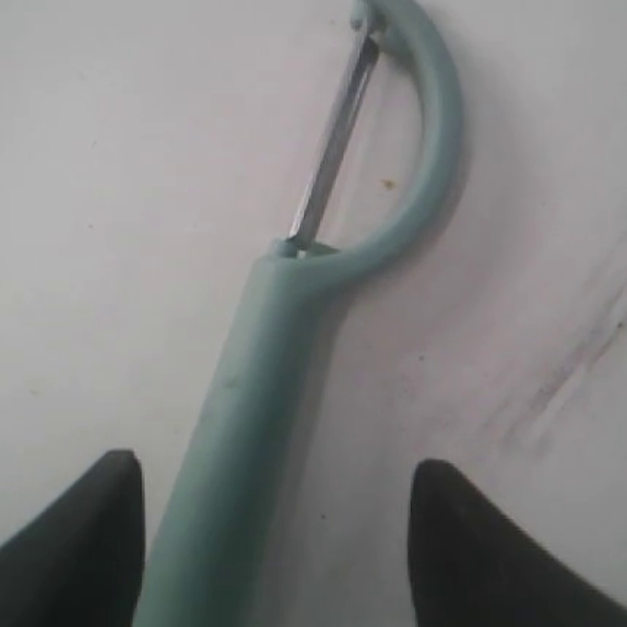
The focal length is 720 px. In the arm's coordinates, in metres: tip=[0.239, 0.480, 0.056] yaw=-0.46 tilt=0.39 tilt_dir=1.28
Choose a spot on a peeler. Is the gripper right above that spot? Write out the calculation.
Peeler: pixel (247, 440)
Going straight down, the gripper lands at: (283, 473)
Gap right in the image ≈ -0.007 m
Gap up in the image ≈ 0.008 m
Image right, in the arm's axes = (cos(yaw), sin(yaw)) = (cos(-0.46), sin(-0.46)) = (0.896, -0.444)
Image up, in the arm's axes = (-sin(yaw), cos(yaw)) = (0.444, 0.896)
Move = gap right × image right + gap up × image up = -0.007 × (0.896, -0.444) + 0.008 × (0.444, 0.896) = (-0.003, 0.010) m
Goal = tip + move = (0.239, 0.480) + (-0.003, 0.010) = (0.236, 0.490) m
Length of the move = √((-0.003)² + 0.010²) = 0.010 m
Lined up (within 0.02 m)? 0.010 < 0.02, so yes
